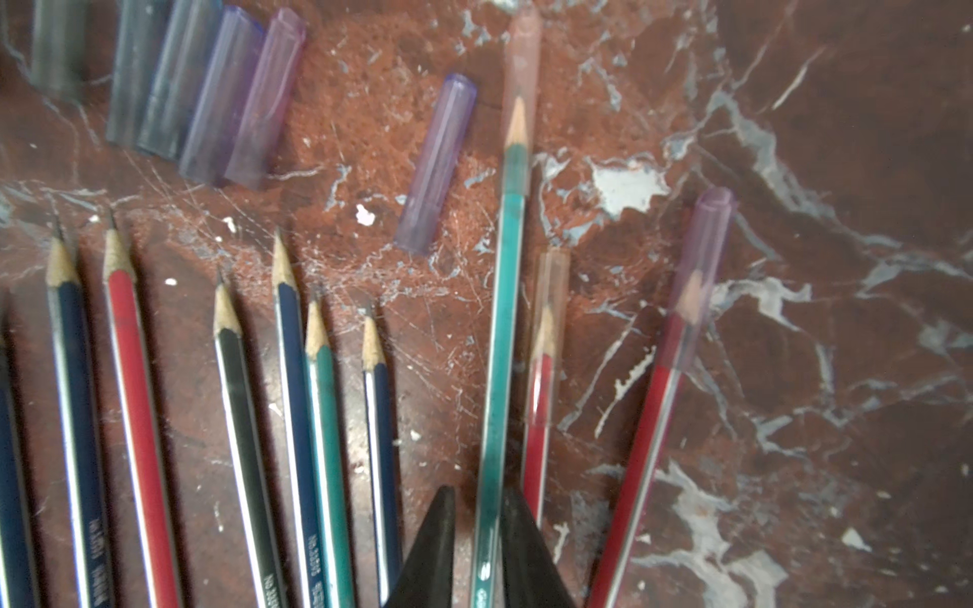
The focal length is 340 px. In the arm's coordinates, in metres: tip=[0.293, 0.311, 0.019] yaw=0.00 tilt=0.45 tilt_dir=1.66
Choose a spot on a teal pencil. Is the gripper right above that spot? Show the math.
Teal pencil: at (326, 433)
Where the gripper would land: (479, 488)
Gap right in the image ≈ -0.045 m
Gap up in the image ≈ 0.015 m
Image right, in the arm's axes = (cos(yaw), sin(yaw)) = (cos(0.00), sin(0.00)) = (1.000, 0.000)
Image up, in the arm's axes = (-sin(yaw), cos(yaw)) = (0.000, 1.000)
Move = gap right · image right + gap up · image up = -0.045 · (1.000, 0.000) + 0.015 · (0.000, 1.000) = (-0.045, 0.015) m
Target = tip + move = (0.293, 0.311) + (-0.045, 0.015) = (0.248, 0.326) m
Distance to move = √((-0.045)² + 0.015²) = 0.047 m
Lined up (within 0.02 m)? 0.047 ≥ 0.02, so no
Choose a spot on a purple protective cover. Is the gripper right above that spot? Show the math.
Purple protective cover: at (208, 150)
Where the gripper would land: (479, 488)
Gap right in the image ≈ -0.078 m
Gap up in the image ≈ 0.092 m
Image right, in the arm's axes = (cos(yaw), sin(yaw)) = (cos(0.00), sin(0.00)) = (1.000, 0.000)
Image up, in the arm's axes = (-sin(yaw), cos(yaw)) = (0.000, 1.000)
Move = gap right · image right + gap up · image up = -0.078 · (1.000, 0.000) + 0.092 · (0.000, 1.000) = (-0.078, 0.092) m
Target = tip + move = (0.293, 0.311) + (-0.078, 0.092) = (0.215, 0.403) m
Distance to move = √((-0.078)² + 0.092²) = 0.121 m
Lined up (within 0.02 m)? 0.121 ≥ 0.02, so no
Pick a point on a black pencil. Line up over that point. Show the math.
Black pencil: at (228, 334)
Where the gripper would land: (479, 488)
Gap right in the image ≈ -0.074 m
Gap up in the image ≈ 0.042 m
Image right, in the arm's axes = (cos(yaw), sin(yaw)) = (cos(0.00), sin(0.00)) = (1.000, 0.000)
Image up, in the arm's axes = (-sin(yaw), cos(yaw)) = (0.000, 1.000)
Move = gap right · image right + gap up · image up = -0.074 · (1.000, 0.000) + 0.042 · (0.000, 1.000) = (-0.074, 0.042) m
Target = tip + move = (0.293, 0.311) + (-0.074, 0.042) = (0.219, 0.353) m
Distance to move = √((-0.074)² + 0.042²) = 0.085 m
Lined up to begin with (within 0.02 m)? 0.085 ≥ 0.02, so no
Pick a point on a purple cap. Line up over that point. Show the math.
Purple cap: at (457, 96)
Where the gripper would land: (479, 488)
Gap right in the image ≈ -0.007 m
Gap up in the image ≈ 0.107 m
Image right, in the arm's axes = (cos(yaw), sin(yaw)) = (cos(0.00), sin(0.00)) = (1.000, 0.000)
Image up, in the arm's axes = (-sin(yaw), cos(yaw)) = (0.000, 1.000)
Move = gap right · image right + gap up · image up = -0.007 · (1.000, 0.000) + 0.107 · (0.000, 1.000) = (-0.007, 0.107) m
Target = tip + move = (0.293, 0.311) + (-0.007, 0.107) = (0.286, 0.418) m
Distance to move = √((-0.007)² + 0.107²) = 0.107 m
Lined up to begin with (within 0.02 m)? 0.107 ≥ 0.02, so no
